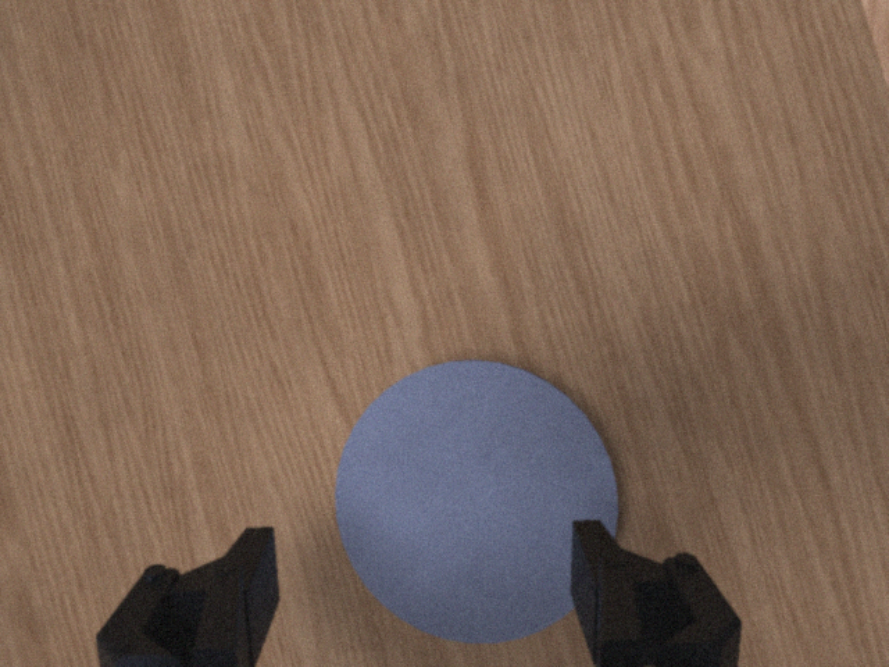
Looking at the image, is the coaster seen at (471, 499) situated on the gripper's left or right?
Right.
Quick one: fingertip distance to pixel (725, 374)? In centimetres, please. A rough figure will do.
13 centimetres.
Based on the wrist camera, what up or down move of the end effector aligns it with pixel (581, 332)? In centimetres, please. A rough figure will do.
Up by 4 centimetres.
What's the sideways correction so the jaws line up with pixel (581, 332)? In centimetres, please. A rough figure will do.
Right by 5 centimetres.
